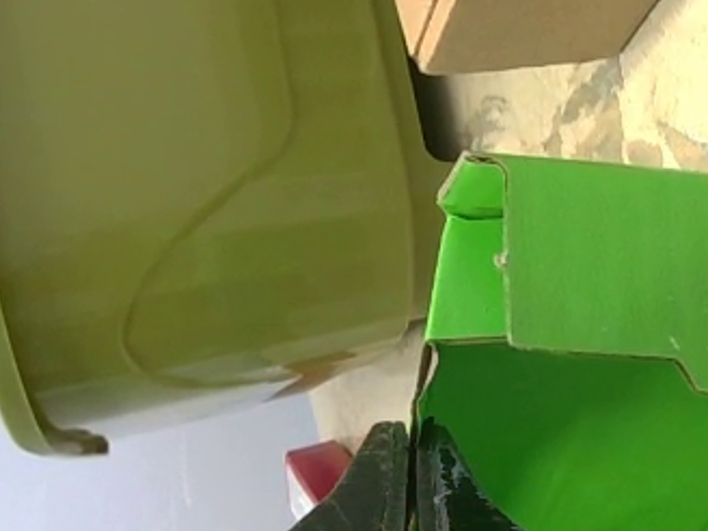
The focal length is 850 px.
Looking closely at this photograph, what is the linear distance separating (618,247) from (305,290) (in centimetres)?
20.6

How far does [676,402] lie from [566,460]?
0.026 metres

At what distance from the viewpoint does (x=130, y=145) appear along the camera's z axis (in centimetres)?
27.1

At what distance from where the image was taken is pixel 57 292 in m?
0.262

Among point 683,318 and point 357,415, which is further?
point 357,415

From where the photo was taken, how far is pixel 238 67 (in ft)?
0.940

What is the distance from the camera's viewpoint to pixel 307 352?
0.316 metres

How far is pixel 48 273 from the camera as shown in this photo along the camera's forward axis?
261mm

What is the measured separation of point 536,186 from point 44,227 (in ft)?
0.653

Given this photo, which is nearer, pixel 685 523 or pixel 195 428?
pixel 685 523

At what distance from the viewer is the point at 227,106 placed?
0.927 ft

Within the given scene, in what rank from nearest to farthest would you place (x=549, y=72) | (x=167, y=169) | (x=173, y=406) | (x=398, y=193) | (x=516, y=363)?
(x=516, y=363) < (x=549, y=72) < (x=167, y=169) < (x=398, y=193) < (x=173, y=406)

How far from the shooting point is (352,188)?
29.1 centimetres

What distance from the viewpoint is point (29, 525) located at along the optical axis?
2.308 ft

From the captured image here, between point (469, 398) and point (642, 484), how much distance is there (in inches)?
2.29

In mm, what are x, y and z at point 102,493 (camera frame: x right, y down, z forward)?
(-212, 194, 722)

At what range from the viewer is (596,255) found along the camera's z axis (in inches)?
3.62

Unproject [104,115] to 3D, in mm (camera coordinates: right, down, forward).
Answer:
(-75, -45, 270)

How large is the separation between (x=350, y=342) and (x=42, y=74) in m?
0.136

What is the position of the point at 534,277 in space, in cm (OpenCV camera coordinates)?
(2.0, 0.1, 9.1)

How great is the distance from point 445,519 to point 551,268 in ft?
0.103

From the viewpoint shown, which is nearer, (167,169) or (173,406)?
(167,169)

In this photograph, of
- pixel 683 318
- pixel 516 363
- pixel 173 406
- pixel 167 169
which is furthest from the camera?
pixel 173 406
